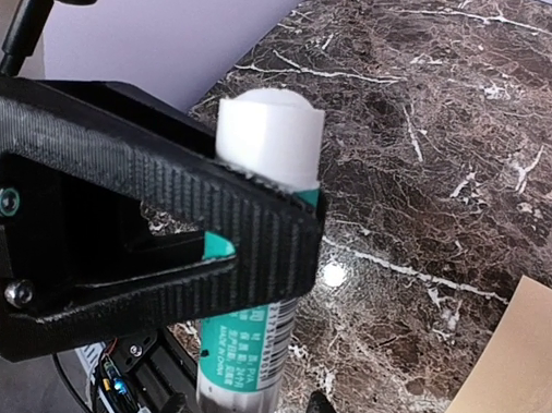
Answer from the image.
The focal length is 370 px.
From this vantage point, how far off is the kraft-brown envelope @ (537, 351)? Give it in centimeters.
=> ~23 centimeters
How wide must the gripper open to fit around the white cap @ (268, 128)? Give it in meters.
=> ~0.02 meters
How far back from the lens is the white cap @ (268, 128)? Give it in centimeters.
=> ~7 centimeters
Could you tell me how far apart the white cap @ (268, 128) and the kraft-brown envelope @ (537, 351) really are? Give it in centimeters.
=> ~32 centimeters
